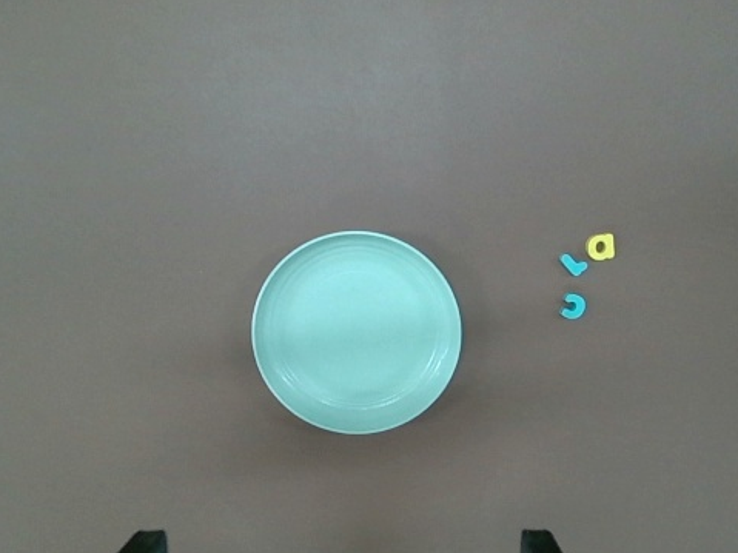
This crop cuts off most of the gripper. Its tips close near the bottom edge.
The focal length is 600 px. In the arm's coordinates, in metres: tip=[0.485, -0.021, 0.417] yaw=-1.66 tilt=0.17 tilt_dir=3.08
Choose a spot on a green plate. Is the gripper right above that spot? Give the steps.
Green plate: pixel (356, 333)
Spot straight below the gripper: (370, 272)
Offset right in the picture ≈ -0.015 m
Offset up in the picture ≈ -0.060 m
Picture right, in the arm's axes = (cos(yaw), sin(yaw)) = (cos(-1.66), sin(-1.66)) = (-0.089, -0.996)
Picture up, in the arm's axes = (-sin(yaw), cos(yaw)) = (0.996, -0.089)
Move = offset right × picture right + offset up × picture up = -0.015 × (-0.089, -0.996) + (-0.060) × (0.996, -0.089) = (-0.058, 0.020) m
Target = tip + move = (0.485, -0.021) + (-0.058, 0.020) = (0.427, -0.001) m
Distance to move = √((-0.058)² + 0.020²) = 0.061 m
Lined up (within 0.02 m)? 0.061 ≥ 0.02, so no
